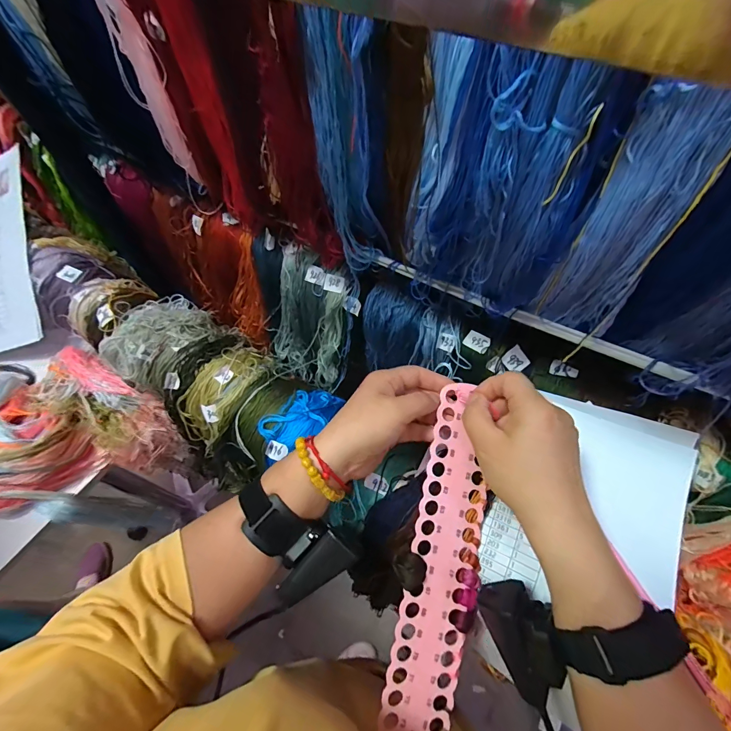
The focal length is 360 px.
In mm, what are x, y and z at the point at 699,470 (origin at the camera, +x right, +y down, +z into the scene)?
(289, 91, 312)

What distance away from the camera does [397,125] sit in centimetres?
24.6

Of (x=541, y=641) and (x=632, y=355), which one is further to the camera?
(x=632, y=355)

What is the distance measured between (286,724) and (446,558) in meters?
0.15

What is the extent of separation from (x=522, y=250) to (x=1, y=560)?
23.25 inches

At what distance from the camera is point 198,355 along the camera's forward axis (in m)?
0.41

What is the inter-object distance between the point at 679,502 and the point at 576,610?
16.3 cm

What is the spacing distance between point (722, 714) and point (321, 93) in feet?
1.65

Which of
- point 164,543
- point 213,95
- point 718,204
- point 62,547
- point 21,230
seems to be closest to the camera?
point 718,204

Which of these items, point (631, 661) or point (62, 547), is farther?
point (62, 547)

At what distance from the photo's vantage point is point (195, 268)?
0.55 m

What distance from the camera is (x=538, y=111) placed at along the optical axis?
19.0cm

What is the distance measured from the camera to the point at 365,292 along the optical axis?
0.41 m

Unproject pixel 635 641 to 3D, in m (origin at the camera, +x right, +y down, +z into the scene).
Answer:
(0.149, 0.154, 0.198)

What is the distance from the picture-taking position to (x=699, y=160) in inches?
6.69

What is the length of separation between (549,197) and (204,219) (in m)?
0.42

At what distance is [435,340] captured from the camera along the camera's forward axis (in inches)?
15.22

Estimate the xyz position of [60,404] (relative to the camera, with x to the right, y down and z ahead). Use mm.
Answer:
(-365, 48, 429)

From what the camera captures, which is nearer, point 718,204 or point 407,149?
point 718,204

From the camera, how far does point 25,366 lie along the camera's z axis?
0.50 m

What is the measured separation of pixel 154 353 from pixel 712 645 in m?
0.57

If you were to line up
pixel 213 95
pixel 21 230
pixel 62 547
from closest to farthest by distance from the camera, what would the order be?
pixel 213 95 < pixel 62 547 < pixel 21 230

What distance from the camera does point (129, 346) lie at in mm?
426
